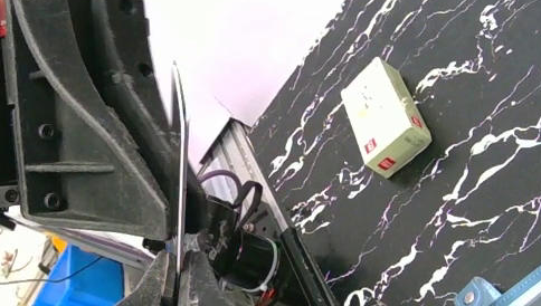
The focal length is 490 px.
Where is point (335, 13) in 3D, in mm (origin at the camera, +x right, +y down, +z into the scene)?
(86, -189, 706)

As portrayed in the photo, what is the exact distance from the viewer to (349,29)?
65.9 centimetres

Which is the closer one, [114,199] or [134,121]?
[114,199]

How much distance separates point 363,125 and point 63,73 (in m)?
0.347

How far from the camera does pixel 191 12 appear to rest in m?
0.707

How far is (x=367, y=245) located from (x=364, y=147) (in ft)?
0.297

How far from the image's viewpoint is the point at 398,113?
1.497 ft

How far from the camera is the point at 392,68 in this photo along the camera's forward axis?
521 millimetres

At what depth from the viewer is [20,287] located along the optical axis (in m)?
1.342

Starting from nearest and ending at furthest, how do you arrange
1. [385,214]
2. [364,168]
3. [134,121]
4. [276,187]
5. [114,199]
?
[114,199] → [134,121] → [385,214] → [364,168] → [276,187]

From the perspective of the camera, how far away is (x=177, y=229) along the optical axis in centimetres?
15.8

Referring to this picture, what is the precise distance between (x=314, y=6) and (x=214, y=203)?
1.300ft

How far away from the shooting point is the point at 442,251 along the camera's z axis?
1.293 ft

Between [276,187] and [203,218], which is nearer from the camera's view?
[203,218]

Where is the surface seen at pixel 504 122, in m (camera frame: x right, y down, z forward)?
(0.182, -0.022, 0.410)

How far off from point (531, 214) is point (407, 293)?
0.354 ft

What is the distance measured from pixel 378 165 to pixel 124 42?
0.308 meters

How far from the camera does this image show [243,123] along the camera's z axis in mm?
798

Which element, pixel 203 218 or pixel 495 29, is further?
pixel 495 29

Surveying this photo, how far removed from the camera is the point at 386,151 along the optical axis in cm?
45.4

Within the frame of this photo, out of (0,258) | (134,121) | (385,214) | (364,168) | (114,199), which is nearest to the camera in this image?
(114,199)

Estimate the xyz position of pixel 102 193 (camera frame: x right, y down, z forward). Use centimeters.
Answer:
(-6.3, 1.5, 17.6)

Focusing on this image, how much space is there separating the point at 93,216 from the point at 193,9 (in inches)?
22.54
